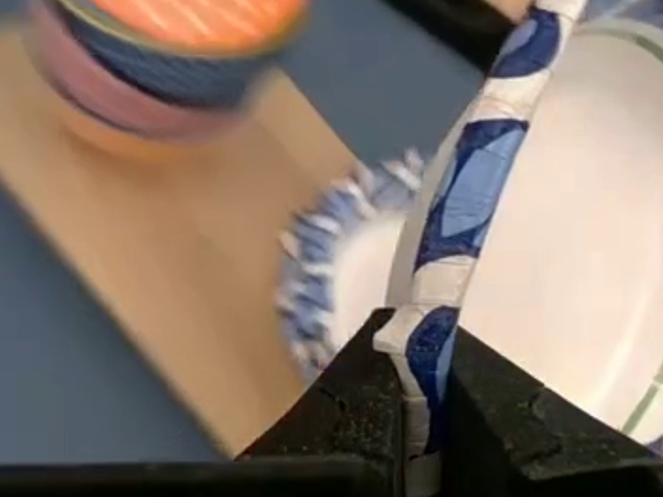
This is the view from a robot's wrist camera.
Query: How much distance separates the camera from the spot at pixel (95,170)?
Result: about 362 mm
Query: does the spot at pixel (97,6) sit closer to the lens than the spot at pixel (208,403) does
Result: yes
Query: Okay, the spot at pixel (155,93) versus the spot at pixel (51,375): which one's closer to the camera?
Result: the spot at pixel (155,93)
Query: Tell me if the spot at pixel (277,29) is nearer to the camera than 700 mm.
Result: yes
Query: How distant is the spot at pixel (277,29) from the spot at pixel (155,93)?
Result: about 64 mm
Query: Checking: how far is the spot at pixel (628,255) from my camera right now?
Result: about 173 mm
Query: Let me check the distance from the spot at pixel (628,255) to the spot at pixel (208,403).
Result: about 238 mm
